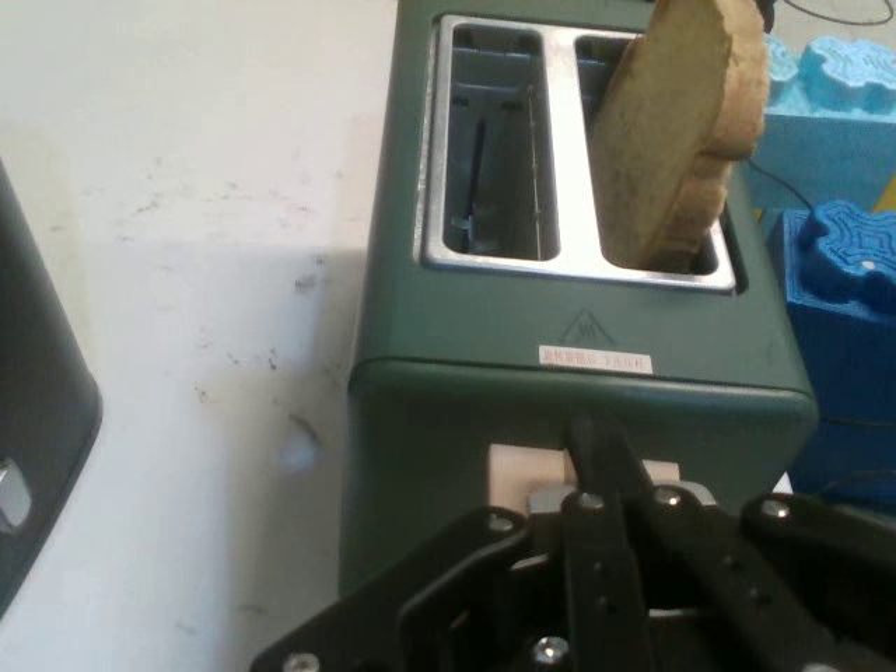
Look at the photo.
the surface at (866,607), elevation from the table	21.5 cm
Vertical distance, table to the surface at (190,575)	0.0 cm
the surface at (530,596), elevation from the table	20.3 cm
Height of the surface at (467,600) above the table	21.0 cm
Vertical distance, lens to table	33.1 cm
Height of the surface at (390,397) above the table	15.3 cm
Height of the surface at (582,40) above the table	15.9 cm
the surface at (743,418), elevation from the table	15.5 cm
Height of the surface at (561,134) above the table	16.3 cm
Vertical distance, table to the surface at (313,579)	0.0 cm
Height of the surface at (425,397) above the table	15.4 cm
